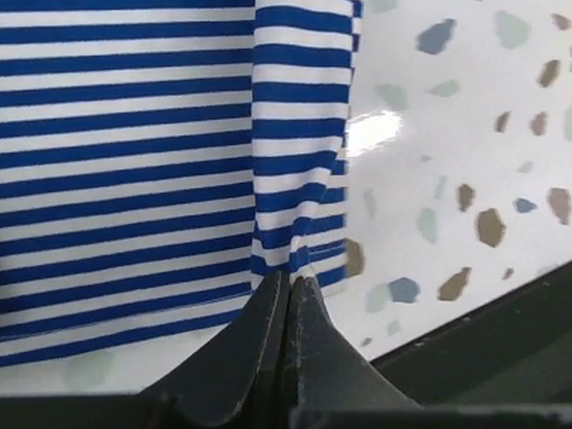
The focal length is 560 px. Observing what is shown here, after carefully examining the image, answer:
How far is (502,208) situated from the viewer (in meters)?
0.247

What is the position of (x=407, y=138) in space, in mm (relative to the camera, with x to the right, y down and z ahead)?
(50, -31, 226)

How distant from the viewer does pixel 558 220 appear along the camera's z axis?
25.8 centimetres

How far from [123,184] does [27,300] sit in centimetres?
5.0

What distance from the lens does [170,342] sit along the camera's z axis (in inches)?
8.42

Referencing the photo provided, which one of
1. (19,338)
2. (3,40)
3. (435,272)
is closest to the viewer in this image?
(3,40)

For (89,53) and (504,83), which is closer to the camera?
(89,53)

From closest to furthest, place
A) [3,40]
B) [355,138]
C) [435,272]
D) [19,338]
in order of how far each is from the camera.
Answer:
[3,40] < [19,338] < [355,138] < [435,272]

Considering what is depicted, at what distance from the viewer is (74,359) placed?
0.205 meters

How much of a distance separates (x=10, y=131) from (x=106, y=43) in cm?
4.1

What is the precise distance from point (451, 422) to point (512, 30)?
0.768ft

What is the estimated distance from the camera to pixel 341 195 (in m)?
0.219

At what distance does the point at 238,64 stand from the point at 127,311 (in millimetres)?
97

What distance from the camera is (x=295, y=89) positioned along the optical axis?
0.172 metres

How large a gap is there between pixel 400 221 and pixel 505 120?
0.217ft

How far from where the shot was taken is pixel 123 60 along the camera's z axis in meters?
0.186

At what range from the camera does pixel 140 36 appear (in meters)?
0.186

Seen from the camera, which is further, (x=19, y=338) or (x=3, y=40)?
(x=19, y=338)

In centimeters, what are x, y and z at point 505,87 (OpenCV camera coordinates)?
(9.6, -5.5, 23.4)

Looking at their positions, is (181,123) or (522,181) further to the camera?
(522,181)

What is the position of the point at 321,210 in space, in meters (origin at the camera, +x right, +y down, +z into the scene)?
(0.014, -0.002, 0.211)

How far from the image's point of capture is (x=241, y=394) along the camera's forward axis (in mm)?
76

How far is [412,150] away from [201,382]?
0.168m
